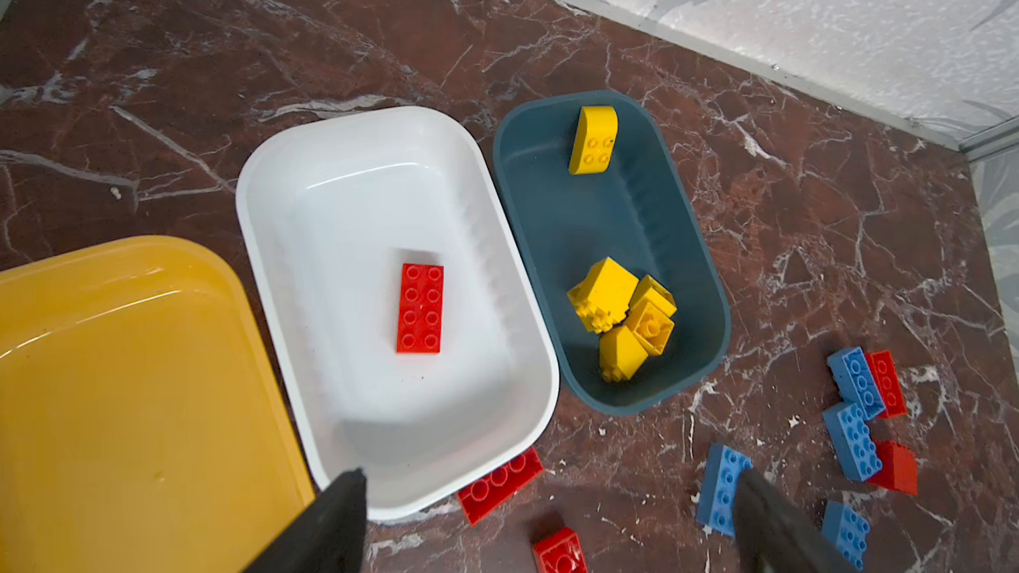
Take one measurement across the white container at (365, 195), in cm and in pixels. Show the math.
True size ≈ 24.6 cm
Opposite edges: (348, 115), (454, 491)
Size in pixels = √((454 − 348)² + (491 − 115)²) = 391 px
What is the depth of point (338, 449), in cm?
29.8
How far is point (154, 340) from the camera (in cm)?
29.7
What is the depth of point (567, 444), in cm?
37.8
